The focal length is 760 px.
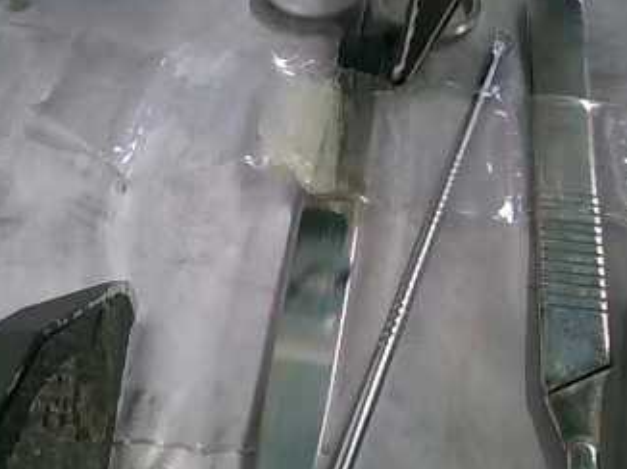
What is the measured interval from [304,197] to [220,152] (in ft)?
0.057

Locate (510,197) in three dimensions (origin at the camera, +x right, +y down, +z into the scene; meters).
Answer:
(0.030, -0.006, 0.116)

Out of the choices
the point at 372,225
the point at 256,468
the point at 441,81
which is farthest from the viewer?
the point at 441,81

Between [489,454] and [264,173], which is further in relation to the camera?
[264,173]

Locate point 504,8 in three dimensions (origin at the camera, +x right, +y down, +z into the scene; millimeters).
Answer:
(38, -45, 150)

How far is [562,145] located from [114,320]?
7.7 centimetres

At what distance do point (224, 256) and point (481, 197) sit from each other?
40mm

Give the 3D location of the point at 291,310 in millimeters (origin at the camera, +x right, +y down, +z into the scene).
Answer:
(-3, 10, 103)

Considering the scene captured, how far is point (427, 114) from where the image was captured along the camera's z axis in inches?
5.06

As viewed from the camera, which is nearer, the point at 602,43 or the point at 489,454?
the point at 489,454

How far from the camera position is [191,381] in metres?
0.098

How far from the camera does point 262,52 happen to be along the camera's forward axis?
141mm

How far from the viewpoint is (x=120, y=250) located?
0.111m

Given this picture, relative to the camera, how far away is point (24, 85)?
133 mm

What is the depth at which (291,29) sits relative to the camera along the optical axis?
0.481ft

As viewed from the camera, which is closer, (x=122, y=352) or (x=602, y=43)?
(x=122, y=352)

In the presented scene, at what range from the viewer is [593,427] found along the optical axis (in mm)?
91

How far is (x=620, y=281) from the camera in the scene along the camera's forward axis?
10.6 centimetres

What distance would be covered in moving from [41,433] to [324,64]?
90 millimetres

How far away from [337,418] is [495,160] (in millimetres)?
52

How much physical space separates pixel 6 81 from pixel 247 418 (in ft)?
0.258

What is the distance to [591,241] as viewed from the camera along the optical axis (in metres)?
0.109

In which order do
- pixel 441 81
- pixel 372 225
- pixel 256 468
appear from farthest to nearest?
pixel 441 81
pixel 372 225
pixel 256 468
